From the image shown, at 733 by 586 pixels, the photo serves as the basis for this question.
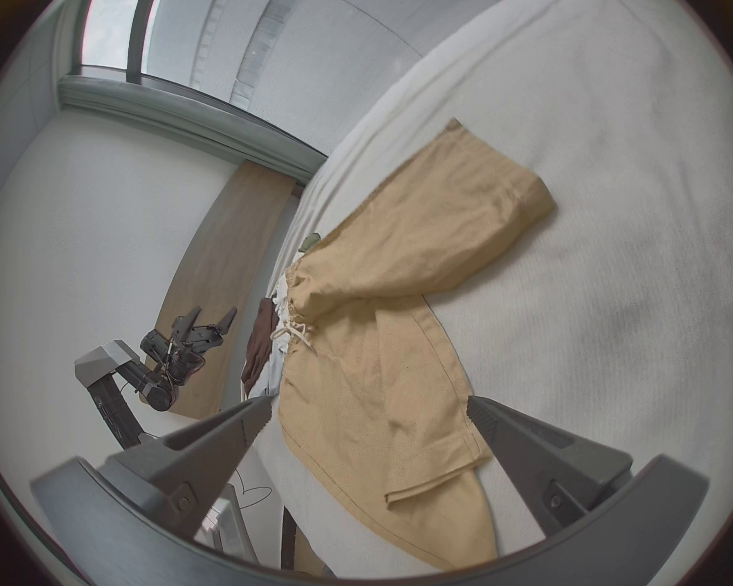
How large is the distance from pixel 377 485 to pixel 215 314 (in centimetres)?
104.0

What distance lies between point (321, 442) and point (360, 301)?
0.20 meters

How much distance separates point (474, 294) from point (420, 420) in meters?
0.10

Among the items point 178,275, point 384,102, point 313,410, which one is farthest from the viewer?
point 178,275

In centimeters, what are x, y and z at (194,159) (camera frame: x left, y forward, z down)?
(113.6, 101.2, -88.0)

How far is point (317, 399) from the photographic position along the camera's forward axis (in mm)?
306

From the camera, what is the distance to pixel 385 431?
18.0 centimetres

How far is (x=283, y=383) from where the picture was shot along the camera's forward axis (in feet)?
1.24

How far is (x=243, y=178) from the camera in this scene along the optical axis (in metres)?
1.12

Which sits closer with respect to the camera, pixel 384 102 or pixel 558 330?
pixel 558 330

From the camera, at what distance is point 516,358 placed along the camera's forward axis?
11.4 centimetres

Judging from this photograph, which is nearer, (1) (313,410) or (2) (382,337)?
(2) (382,337)

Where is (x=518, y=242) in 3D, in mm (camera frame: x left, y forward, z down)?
(-112, 134, -37)

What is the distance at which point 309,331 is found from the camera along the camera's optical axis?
1.299 feet

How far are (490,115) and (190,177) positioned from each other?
1564 mm

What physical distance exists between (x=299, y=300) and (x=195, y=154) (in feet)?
5.08

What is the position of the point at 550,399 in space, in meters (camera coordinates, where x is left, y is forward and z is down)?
(-0.104, 0.088, 0.060)

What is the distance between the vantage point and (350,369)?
0.24 m

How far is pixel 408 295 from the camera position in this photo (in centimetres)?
20.2

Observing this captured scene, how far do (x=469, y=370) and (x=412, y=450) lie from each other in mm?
70

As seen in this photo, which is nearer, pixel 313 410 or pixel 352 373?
pixel 352 373

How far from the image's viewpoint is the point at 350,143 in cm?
78.3

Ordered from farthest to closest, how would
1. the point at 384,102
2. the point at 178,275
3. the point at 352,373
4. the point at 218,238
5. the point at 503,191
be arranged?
the point at 218,238, the point at 178,275, the point at 384,102, the point at 352,373, the point at 503,191
